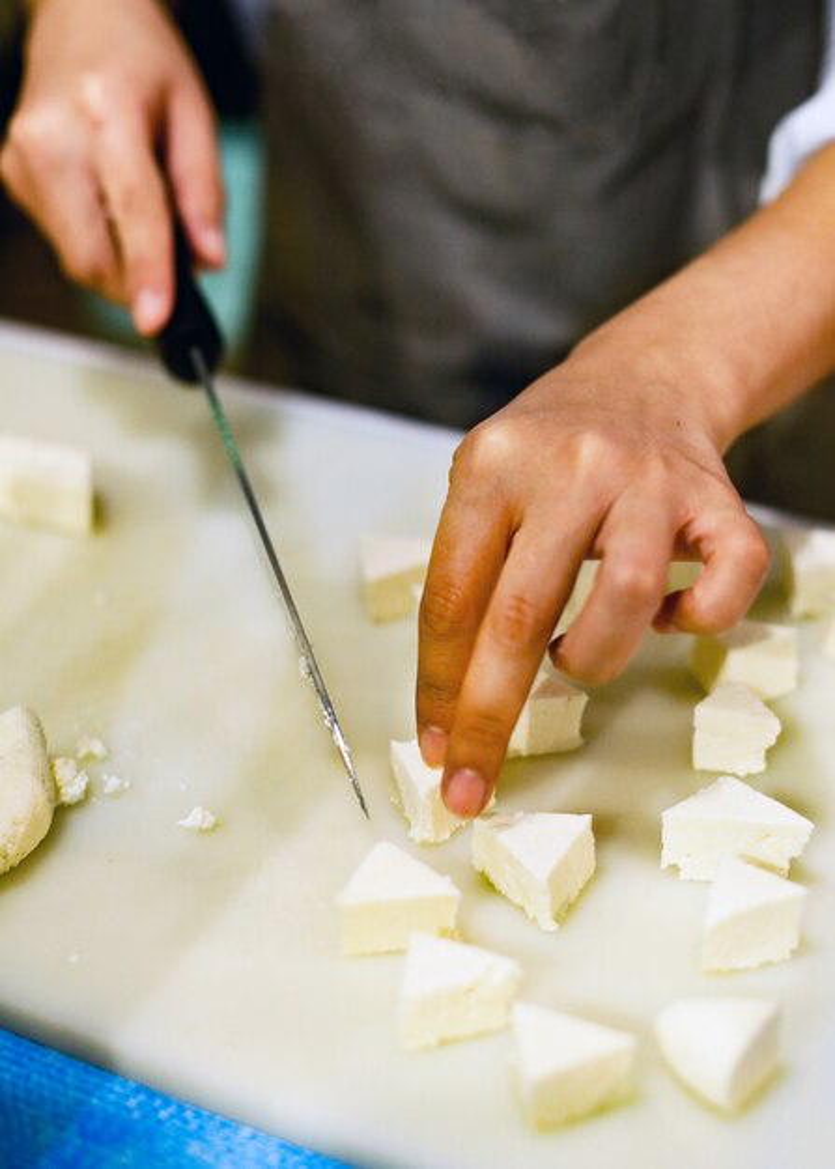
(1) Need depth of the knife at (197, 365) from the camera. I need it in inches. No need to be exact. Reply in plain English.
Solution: The knife at (197, 365) appears at a camera distance of 32 in.
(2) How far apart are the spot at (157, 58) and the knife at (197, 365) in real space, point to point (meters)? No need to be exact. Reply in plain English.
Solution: From the spot at (157, 58) to the knife at (197, 365) it is 0.13 m.
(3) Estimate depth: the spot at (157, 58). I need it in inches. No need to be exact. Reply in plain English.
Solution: From the lens, the spot at (157, 58) is about 33 in away.
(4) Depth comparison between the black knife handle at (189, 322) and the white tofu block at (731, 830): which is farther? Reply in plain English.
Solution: Comparing the white tofu block at (731, 830) and the black knife handle at (189, 322), the more distant object is the black knife handle.
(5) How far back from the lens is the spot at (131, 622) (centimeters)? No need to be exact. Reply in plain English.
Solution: The z-distance from the camera to the spot at (131, 622) is 77 cm.
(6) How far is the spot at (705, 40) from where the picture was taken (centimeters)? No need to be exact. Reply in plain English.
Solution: In camera coordinates, the spot at (705, 40) has a depth of 85 cm.
